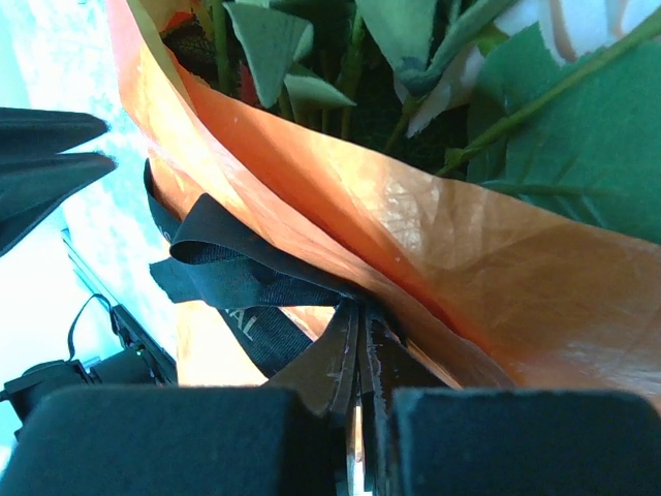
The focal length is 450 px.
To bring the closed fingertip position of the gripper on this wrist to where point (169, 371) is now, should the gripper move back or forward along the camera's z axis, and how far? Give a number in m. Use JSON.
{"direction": "forward", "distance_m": 0.370}

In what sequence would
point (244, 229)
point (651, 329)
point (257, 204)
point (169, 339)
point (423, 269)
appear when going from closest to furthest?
1. point (651, 329)
2. point (423, 269)
3. point (257, 204)
4. point (244, 229)
5. point (169, 339)

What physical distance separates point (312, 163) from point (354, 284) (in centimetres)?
3.9

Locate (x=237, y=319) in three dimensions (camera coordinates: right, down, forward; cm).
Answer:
(-3.9, 3.0, 18.9)

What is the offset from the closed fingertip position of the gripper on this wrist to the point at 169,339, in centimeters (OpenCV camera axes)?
(-18.7, 8.1, 35.7)

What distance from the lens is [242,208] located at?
0.441 ft

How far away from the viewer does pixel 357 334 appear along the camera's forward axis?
0.11m

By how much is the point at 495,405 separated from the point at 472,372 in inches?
3.14

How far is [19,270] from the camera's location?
0.72 meters

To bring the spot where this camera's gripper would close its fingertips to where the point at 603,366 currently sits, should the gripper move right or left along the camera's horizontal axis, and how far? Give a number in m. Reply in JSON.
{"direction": "right", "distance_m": 0.042}

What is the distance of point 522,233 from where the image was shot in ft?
0.24

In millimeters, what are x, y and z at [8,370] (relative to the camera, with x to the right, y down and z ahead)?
(-534, 204, 774)

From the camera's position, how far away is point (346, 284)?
12.4 centimetres

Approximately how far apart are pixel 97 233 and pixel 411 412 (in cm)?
61.6

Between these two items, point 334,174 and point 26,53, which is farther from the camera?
point 26,53

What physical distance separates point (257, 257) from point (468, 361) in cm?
6.7

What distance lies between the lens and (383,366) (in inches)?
3.41

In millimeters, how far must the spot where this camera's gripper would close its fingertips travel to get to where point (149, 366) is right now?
466

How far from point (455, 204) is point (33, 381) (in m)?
0.54

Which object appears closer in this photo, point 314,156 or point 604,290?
point 604,290

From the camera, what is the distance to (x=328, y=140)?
9.0 cm

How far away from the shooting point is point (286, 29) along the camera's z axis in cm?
9.8

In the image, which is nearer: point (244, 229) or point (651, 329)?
point (651, 329)

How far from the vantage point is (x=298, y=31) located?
0.10 meters

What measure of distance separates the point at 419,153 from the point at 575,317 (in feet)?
0.17

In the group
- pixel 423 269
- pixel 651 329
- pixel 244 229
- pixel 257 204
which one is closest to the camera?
pixel 651 329

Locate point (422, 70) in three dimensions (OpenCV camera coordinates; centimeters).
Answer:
(1.7, -3.3, 8.3)
